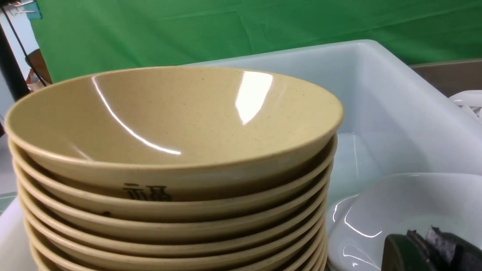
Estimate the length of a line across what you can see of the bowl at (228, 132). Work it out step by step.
Physical span ≈ 17.7 cm
Edge pixels: (7, 133), (334, 133)
Span in the image = 334 - 7 = 327 px
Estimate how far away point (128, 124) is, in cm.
33.3
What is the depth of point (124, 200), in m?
0.190
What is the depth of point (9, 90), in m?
0.975
